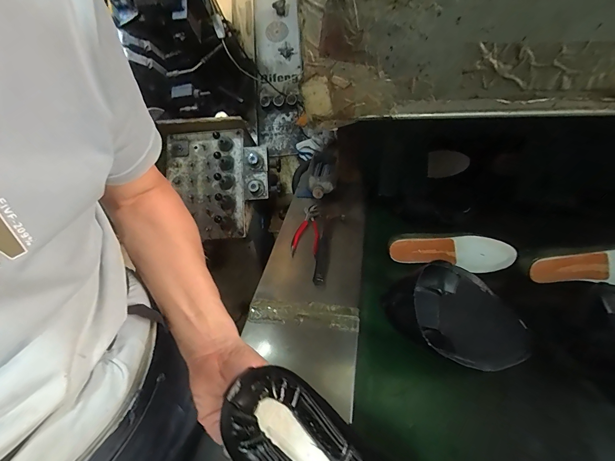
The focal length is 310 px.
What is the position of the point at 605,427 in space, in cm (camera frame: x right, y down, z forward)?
(44.2, 29.3, 46.7)

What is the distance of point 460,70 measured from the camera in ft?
1.261

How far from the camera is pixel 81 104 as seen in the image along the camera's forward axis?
0.216m

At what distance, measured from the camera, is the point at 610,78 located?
360 millimetres

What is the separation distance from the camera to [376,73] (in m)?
0.396

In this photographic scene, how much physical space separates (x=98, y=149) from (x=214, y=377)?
0.778ft

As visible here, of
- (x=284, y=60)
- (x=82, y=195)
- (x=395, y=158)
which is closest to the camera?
(x=82, y=195)

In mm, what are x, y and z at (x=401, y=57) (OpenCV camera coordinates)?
(113, -209, 380)

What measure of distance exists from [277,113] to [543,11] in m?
1.011

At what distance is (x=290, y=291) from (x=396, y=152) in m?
0.530

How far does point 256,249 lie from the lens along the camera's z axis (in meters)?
1.072

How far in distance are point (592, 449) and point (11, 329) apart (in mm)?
702

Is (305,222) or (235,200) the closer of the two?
(305,222)

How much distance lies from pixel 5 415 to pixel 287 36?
1460mm

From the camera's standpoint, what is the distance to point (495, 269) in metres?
0.694

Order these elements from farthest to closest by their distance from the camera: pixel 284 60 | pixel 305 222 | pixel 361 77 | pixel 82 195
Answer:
pixel 284 60
pixel 305 222
pixel 361 77
pixel 82 195

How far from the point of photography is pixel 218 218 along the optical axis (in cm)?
87.0

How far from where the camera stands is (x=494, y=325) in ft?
1.942

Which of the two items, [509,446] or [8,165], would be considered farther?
[509,446]

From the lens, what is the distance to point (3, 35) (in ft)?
0.571

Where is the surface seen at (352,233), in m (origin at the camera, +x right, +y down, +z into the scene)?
(0.116, 0.009, 0.811)

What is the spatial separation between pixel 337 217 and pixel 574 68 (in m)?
0.547

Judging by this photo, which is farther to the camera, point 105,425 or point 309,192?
point 309,192
